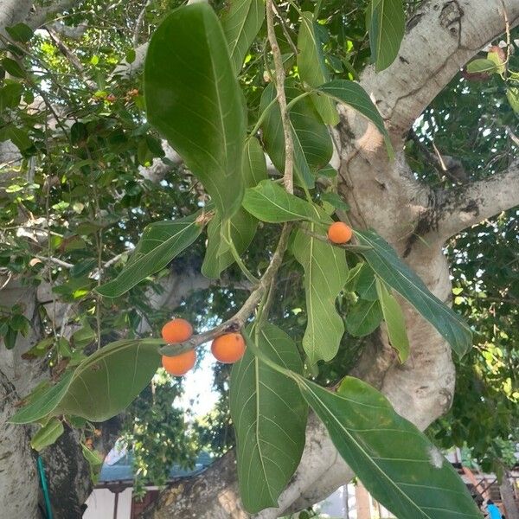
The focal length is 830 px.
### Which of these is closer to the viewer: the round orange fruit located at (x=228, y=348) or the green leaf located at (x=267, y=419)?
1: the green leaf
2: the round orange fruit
2

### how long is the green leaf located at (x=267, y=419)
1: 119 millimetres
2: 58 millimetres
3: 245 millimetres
1

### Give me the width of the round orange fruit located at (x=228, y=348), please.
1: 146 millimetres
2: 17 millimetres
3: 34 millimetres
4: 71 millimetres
2

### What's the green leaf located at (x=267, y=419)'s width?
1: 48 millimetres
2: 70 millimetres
1

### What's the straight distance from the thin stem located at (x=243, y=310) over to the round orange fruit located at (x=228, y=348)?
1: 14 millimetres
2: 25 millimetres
2

